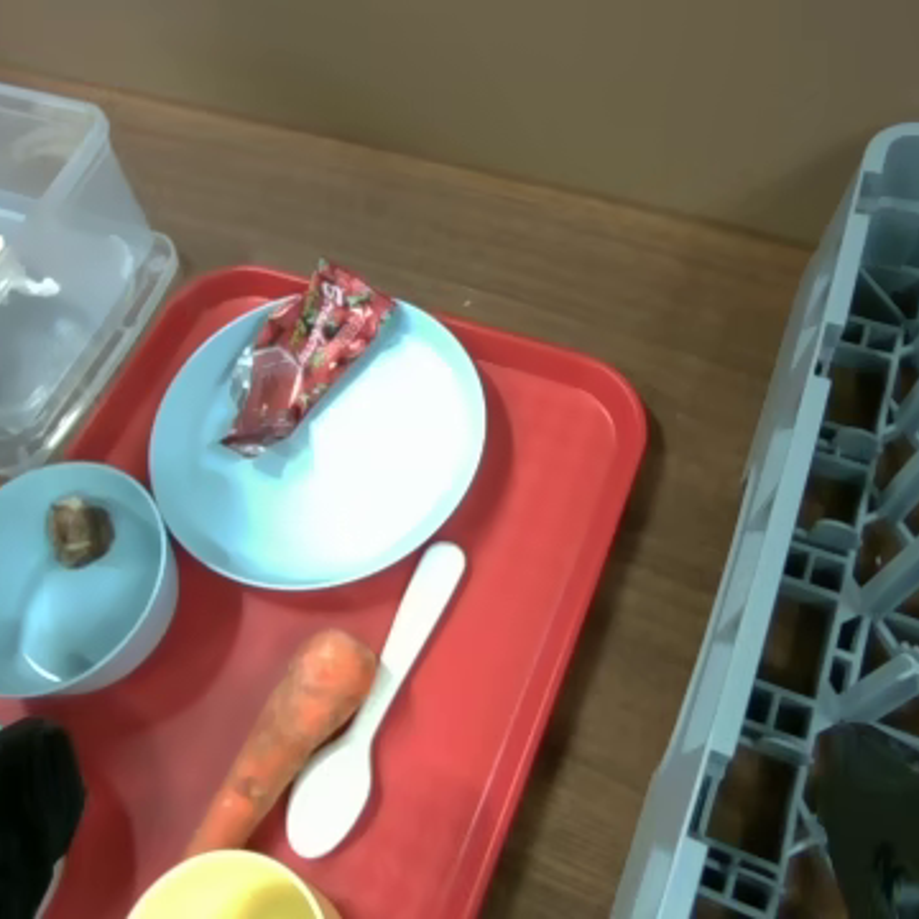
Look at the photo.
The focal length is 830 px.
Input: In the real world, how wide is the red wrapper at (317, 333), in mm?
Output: Around 53 mm across.
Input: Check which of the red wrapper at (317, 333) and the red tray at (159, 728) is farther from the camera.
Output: The red wrapper is more distant.
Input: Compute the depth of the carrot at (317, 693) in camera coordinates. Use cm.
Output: Somewhere near 36.1 cm.
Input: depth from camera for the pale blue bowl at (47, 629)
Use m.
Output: 0.427 m or so.
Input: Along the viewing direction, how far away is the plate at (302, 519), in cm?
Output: That's 43.9 cm.
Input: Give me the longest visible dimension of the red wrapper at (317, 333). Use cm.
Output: About 11.5 cm, I think.
